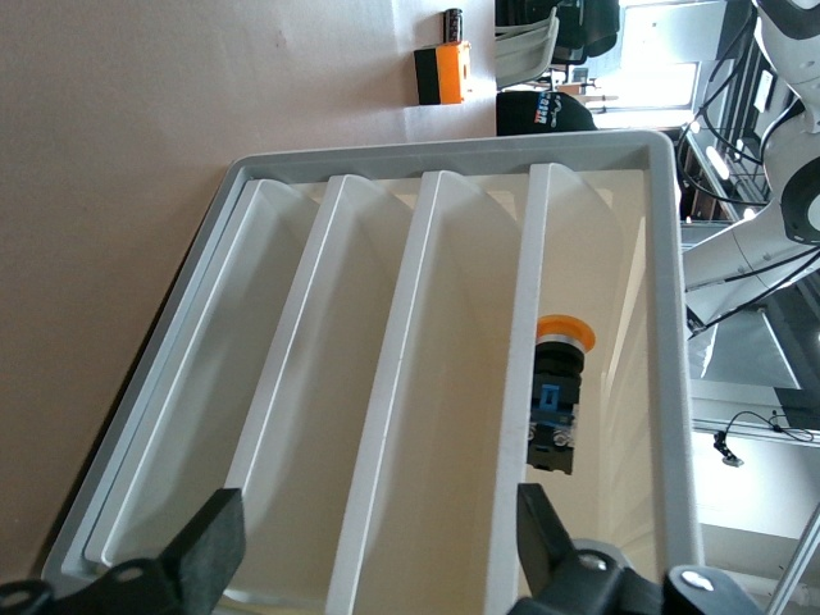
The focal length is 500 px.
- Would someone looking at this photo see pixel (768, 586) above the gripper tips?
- No.
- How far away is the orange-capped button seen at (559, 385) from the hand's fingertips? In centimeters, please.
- Estimated at 12.3 centimeters.
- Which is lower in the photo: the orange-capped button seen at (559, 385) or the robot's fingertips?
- In the photo, the robot's fingertips appear lower than the orange-capped button seen at (559, 385).
